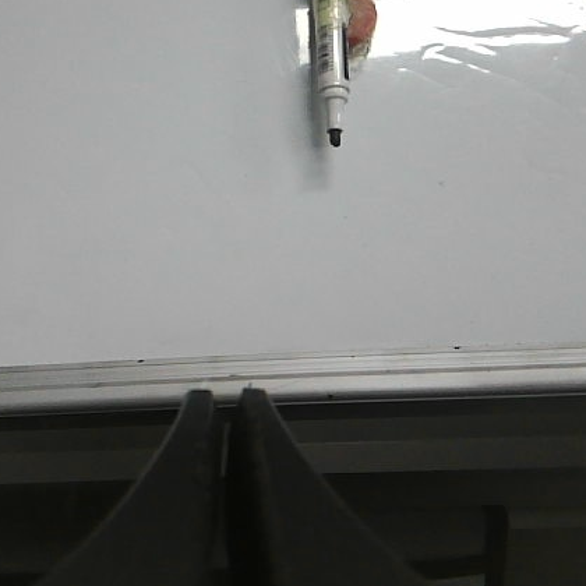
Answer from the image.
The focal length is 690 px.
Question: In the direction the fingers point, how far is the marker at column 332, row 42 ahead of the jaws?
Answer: 22.5 centimetres

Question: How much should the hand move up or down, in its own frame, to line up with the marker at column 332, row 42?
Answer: up 4.8 centimetres

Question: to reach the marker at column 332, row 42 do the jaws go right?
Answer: yes

